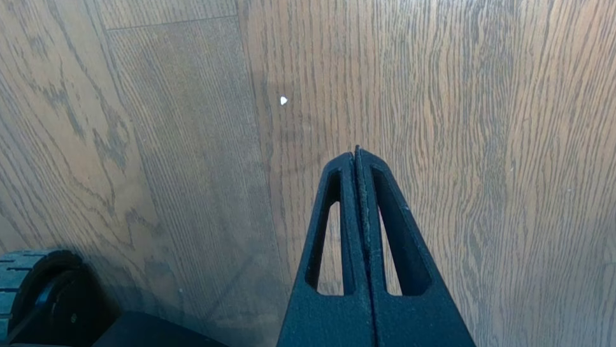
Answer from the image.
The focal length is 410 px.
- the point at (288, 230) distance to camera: 46.9 cm
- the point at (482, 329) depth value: 51.6 cm
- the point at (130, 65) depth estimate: 40.0 cm
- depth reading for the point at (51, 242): 49.0 cm
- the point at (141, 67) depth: 40.1 cm
